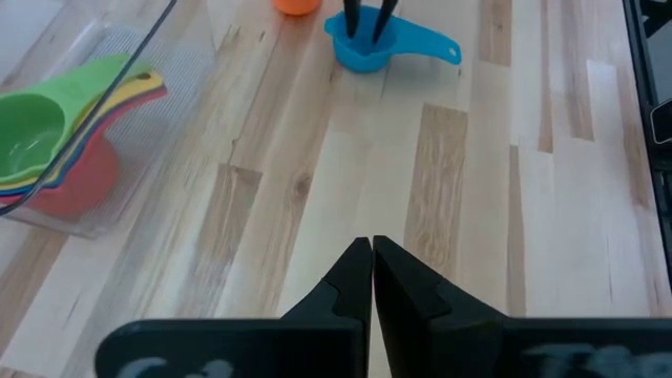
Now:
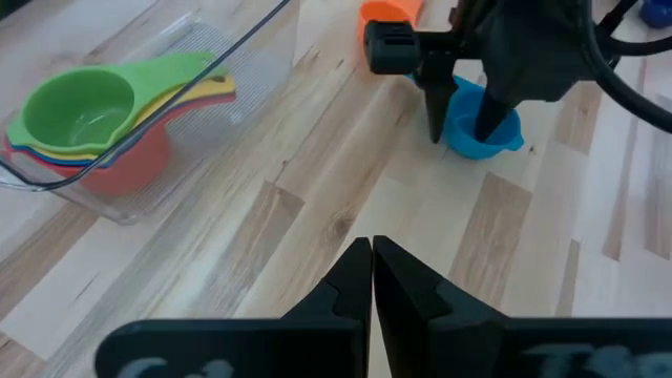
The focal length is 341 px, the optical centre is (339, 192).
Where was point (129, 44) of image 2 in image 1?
[43, 64]
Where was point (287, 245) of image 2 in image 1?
[255, 216]
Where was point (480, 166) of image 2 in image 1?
[417, 98]
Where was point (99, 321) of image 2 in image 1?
[98, 331]
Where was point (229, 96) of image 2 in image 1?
[159, 90]
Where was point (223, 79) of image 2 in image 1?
[148, 75]
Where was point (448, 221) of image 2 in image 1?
[398, 156]
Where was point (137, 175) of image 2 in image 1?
[92, 189]
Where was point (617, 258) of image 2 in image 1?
[551, 151]
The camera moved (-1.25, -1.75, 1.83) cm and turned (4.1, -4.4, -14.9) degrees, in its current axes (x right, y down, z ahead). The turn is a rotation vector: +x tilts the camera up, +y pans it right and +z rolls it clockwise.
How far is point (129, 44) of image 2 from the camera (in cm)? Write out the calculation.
In image 1: (43, 64)
Lens distortion: small
Without the rotation = (43, 64) rotated by (-4.1, 4.4, 14.9) degrees = (129, 35)
Parallax in y = 35 − 44 = -9 px, too small to triangulate
Estimated depth ≈ 34.0 cm
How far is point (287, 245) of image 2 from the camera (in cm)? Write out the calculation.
In image 1: (255, 216)
Lens distortion: small
Without the rotation = (255, 216) rotated by (-4.1, 4.4, 14.9) degrees = (275, 221)
Parallax in y = 221 − 245 = -24 px
Pixels from centre = 221 − 192 = 29 px
Depth = (focal length × move down − pixels from centre × move ahead) / parallax = (341 × (-1.75) − 29 × 1.83) / (-24) = (-596.75 − 53.07) / (-24) = -649.82 / (-24) = 27.1 cm
